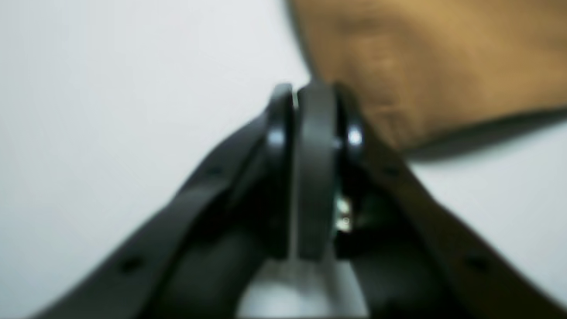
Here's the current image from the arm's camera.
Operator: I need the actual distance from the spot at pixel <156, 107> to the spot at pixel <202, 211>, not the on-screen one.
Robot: about 5.6 cm
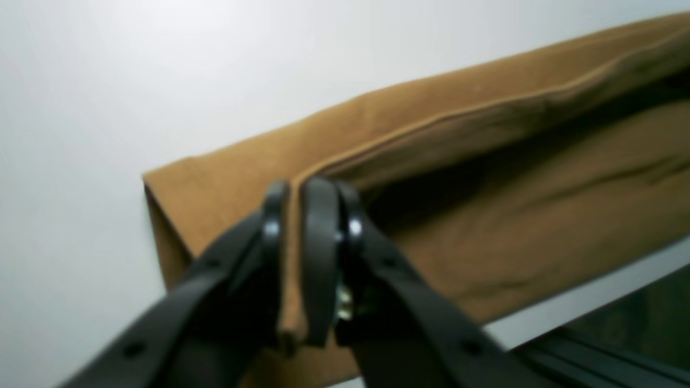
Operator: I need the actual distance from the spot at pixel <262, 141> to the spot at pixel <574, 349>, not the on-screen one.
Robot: about 35.5 cm
